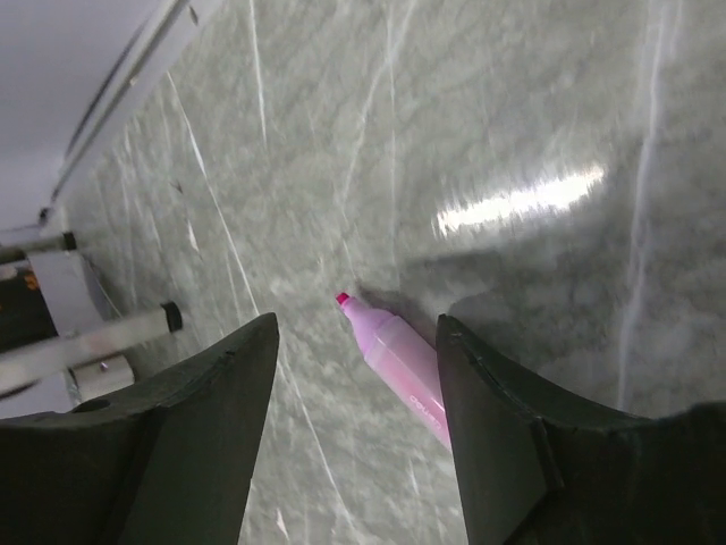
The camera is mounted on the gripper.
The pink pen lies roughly 2 cm from the fingertips.
